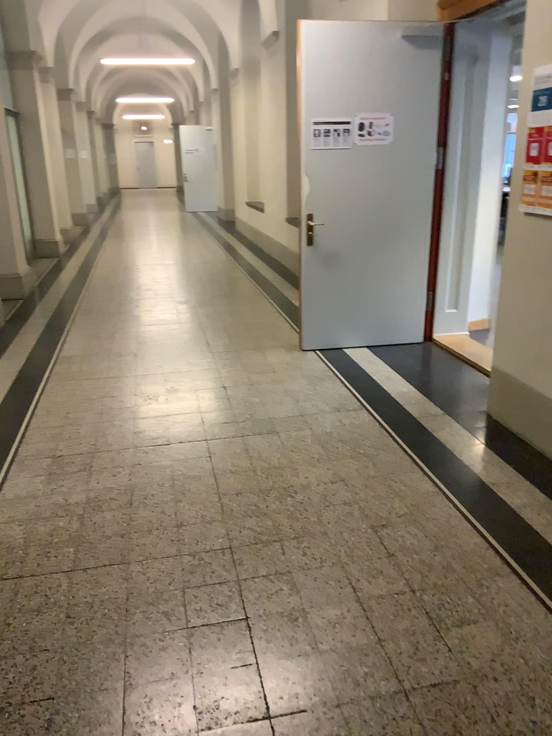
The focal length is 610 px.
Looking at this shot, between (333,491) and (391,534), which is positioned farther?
(333,491)

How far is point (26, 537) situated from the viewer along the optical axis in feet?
8.31

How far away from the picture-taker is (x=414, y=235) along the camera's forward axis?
4730 mm

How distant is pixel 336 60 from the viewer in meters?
4.24

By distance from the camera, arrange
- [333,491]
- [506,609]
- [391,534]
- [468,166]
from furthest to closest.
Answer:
1. [468,166]
2. [333,491]
3. [391,534]
4. [506,609]

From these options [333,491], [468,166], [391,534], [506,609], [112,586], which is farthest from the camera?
[468,166]

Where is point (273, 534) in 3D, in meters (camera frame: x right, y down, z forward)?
(-0.01, 0.72, 2.52)

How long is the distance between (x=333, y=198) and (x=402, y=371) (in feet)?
4.52

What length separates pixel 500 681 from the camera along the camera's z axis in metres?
1.80

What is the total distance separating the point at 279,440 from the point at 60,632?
162 centimetres

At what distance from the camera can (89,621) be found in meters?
2.06

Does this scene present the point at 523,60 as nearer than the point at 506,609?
No

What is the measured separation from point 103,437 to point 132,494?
2.28ft

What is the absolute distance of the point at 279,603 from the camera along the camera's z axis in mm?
2123

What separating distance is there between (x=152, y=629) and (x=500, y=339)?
246cm

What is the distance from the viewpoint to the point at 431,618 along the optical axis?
6.72ft

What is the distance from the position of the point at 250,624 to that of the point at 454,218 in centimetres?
374

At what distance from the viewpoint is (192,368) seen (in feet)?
14.8

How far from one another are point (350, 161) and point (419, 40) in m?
0.93

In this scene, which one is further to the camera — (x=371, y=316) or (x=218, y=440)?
(x=371, y=316)

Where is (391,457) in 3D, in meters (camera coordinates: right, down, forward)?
(0.60, 0.50, 3.16)

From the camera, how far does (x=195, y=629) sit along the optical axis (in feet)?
6.61

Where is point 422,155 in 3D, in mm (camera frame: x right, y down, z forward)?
(1103, -1528, 4551)
